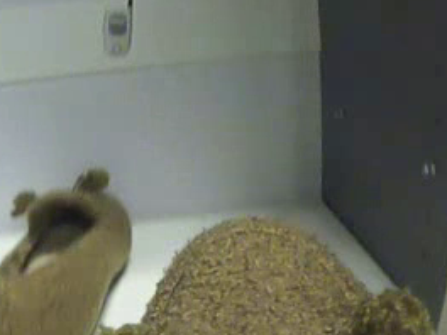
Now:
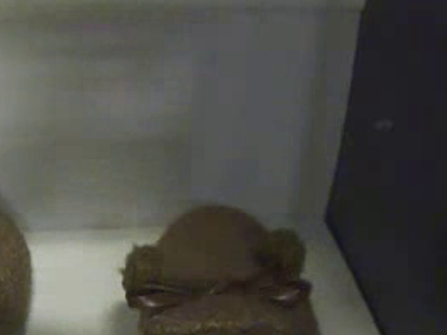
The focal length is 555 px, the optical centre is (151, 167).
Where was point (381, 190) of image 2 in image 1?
[349, 153]
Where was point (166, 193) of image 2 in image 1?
[215, 186]
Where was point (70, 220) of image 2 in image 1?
[153, 207]
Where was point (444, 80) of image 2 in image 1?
[361, 72]
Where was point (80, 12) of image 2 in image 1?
[155, 64]
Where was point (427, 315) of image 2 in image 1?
[385, 211]
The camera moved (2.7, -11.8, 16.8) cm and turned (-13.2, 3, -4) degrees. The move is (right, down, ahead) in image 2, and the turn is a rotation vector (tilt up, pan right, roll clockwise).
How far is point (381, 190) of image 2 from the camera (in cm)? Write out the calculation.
Same point in image 1: (349, 153)
Lens distortion: too large to triangulate
Estimated depth ≈ 27.0 cm
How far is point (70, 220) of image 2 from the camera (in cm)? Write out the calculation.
Same point in image 1: (153, 207)
Lens distortion: too large to triangulate
Estimated depth ≈ 35.7 cm
